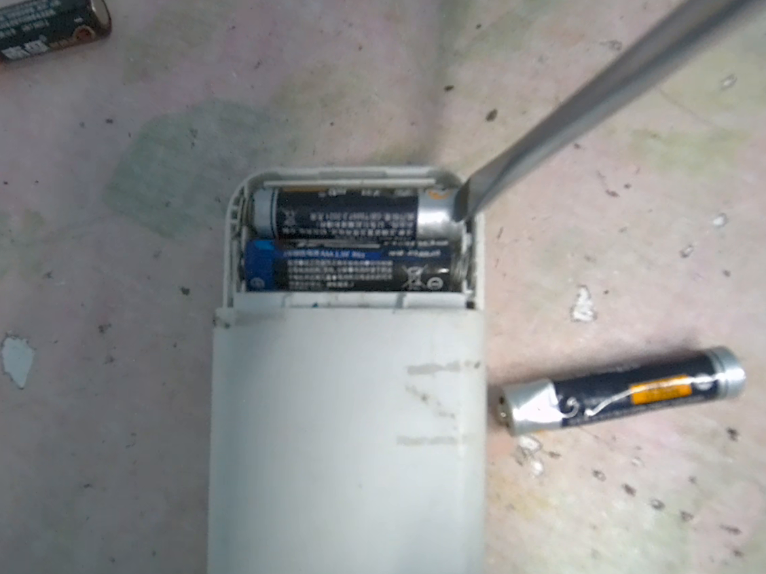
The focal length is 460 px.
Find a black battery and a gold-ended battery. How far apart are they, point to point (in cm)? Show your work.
Black battery: pixel (282, 263), depth ≈ 9.4 cm
Gold-ended battery: pixel (60, 20), depth ≈ 11.4 cm
Gap across the image ≈ 8.3 cm
Depth gap = 11.4 - 9.4 = 2.0 cm
Distance = √(gap across the image² + depth gap²) = √(8.3² + 2.0²) = 8.5 cm
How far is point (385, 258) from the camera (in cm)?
9.2
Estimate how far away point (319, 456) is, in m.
0.085
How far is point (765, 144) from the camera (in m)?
0.095
